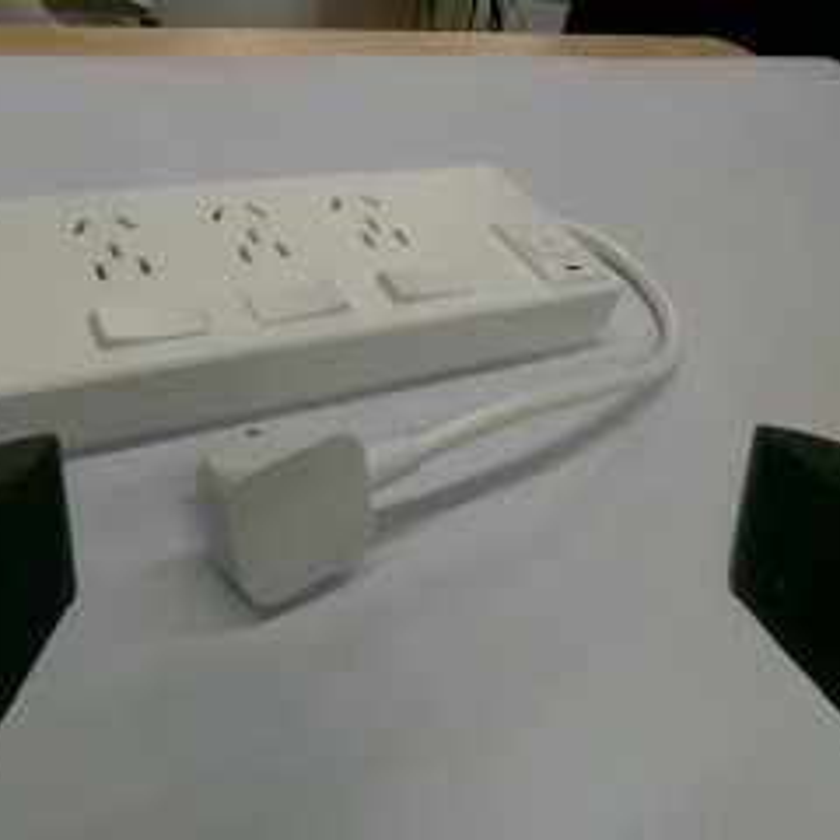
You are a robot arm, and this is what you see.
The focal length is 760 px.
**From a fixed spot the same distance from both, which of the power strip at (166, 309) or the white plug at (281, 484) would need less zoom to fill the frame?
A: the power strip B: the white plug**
A

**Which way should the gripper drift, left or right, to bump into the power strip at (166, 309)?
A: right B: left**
B

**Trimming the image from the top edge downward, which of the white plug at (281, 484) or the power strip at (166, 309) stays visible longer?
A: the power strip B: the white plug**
B

